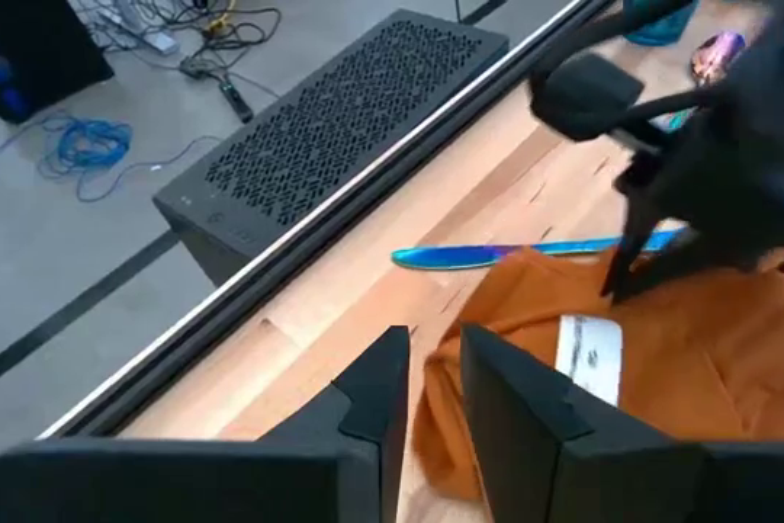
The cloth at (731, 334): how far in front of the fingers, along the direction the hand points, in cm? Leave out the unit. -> 14.0
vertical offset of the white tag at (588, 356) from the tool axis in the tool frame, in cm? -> down by 8.1
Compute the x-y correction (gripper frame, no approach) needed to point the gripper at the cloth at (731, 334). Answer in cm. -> right by 18.1 / down by 7.2
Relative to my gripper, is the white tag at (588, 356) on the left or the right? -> right
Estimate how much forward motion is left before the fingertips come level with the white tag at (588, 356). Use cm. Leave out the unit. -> 13.2
